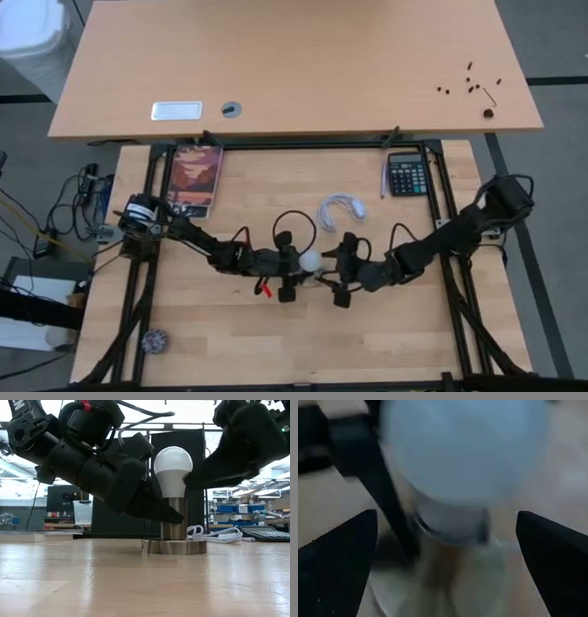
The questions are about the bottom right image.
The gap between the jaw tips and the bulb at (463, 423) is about 0.044 metres.
